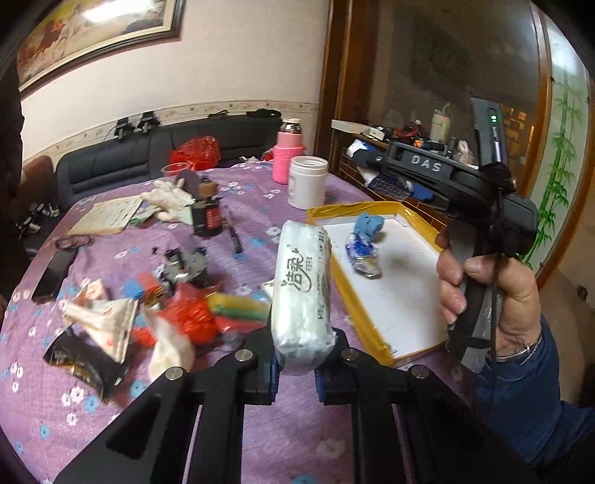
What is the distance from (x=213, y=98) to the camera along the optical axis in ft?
4.391

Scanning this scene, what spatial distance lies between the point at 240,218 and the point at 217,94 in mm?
1479

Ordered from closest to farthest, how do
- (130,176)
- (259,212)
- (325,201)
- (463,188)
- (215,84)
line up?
(463,188)
(259,212)
(325,201)
(130,176)
(215,84)

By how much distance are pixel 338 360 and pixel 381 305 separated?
0.249 metres

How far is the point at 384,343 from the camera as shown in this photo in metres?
0.209

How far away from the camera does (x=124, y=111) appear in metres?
1.049

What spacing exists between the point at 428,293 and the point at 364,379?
316 millimetres

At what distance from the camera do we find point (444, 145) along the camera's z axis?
879 mm

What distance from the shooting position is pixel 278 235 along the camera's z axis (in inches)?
16.42

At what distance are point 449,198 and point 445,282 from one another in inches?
2.65

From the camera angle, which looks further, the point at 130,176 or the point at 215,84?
the point at 215,84

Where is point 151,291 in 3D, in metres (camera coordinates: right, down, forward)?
(-0.176, 0.049, 0.235)

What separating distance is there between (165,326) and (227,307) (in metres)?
0.066

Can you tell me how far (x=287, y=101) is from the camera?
159.7 centimetres

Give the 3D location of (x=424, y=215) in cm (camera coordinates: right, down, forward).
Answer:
(58.7, -16.4, 92.5)

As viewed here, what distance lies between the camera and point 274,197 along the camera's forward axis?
0.556 meters

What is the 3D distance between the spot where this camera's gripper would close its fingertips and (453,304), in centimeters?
12.2

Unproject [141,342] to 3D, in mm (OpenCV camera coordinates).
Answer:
(-172, 101, 195)

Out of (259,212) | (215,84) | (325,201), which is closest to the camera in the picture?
(259,212)

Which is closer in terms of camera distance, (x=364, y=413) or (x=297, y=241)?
(x=364, y=413)

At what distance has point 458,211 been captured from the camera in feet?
0.439

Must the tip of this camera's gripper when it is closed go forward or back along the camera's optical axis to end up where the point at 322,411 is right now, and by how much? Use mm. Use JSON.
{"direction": "forward", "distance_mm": 53}

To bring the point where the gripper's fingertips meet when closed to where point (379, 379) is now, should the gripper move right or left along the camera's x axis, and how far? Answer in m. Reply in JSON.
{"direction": "right", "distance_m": 0.028}

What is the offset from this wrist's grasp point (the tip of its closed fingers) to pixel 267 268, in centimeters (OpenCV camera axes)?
(-4.3, -0.8, 21.4)

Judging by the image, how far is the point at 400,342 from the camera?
9.85 inches

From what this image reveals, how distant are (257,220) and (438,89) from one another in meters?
1.195

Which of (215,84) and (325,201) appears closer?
(325,201)
